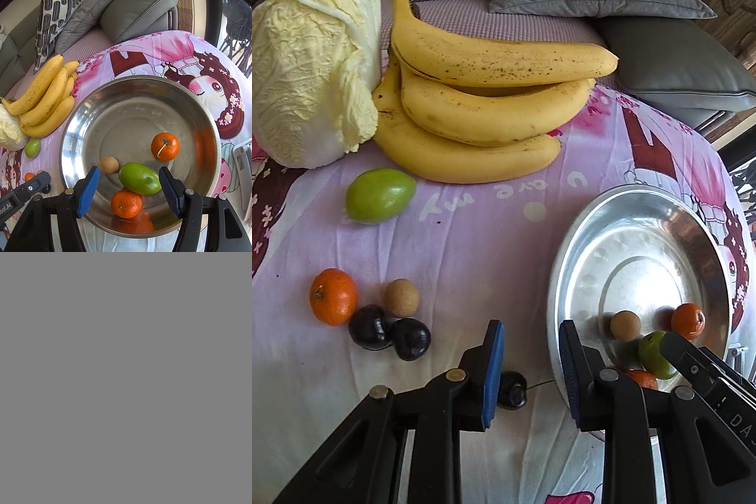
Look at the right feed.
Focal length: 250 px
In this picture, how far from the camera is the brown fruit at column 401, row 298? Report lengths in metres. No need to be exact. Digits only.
0.15

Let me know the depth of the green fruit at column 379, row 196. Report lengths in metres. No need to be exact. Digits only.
0.15

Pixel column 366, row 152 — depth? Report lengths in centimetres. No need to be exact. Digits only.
19

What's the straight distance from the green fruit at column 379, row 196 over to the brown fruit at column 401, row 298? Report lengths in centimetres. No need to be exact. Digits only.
7

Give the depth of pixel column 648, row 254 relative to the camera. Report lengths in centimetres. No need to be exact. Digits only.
22

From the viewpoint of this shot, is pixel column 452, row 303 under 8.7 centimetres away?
Nope

